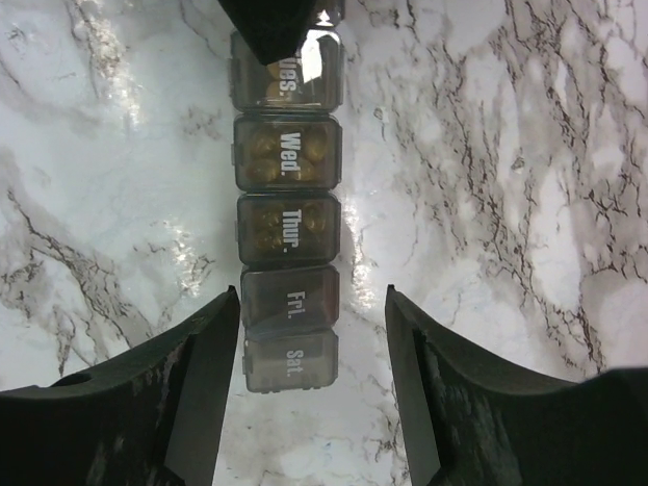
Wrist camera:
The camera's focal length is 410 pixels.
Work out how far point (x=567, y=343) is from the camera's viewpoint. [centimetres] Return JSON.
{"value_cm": 21.5}

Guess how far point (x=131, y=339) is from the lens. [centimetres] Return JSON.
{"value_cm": 18.5}

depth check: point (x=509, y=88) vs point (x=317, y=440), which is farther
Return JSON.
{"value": "point (x=317, y=440)"}

